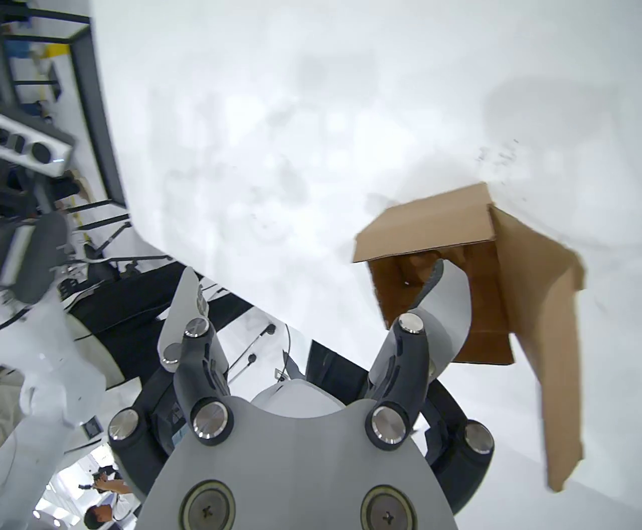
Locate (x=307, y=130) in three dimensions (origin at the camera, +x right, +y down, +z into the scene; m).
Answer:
(-0.004, -0.127, 0.241)

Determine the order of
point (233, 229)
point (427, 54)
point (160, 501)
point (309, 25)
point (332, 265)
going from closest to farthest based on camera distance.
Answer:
point (160, 501) < point (427, 54) < point (309, 25) < point (332, 265) < point (233, 229)

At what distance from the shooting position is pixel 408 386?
6.4 centimetres

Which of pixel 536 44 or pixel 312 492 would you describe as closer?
pixel 312 492

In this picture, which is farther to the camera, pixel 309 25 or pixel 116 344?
pixel 116 344

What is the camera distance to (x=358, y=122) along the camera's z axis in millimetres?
212

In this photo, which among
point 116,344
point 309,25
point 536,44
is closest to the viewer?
point 536,44

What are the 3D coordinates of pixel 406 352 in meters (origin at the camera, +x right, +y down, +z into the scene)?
(0.029, 0.029, 0.072)

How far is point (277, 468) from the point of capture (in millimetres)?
50

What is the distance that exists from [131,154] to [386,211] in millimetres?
474

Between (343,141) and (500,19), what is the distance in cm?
13.8

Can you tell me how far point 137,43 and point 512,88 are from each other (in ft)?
1.476

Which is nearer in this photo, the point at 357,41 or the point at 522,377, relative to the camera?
the point at 357,41

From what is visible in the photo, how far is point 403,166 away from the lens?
0.208 m

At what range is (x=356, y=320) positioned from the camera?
1.016 ft

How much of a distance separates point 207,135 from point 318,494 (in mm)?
367

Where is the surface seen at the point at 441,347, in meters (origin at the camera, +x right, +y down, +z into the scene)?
(0.042, 0.029, 0.075)

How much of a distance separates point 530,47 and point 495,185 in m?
0.091

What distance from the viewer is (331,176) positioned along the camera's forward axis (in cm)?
24.9

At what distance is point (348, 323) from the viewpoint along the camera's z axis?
0.320m

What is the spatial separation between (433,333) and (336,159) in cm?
20.2

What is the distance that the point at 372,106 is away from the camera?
0.659 feet

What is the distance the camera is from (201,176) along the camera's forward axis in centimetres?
35.6
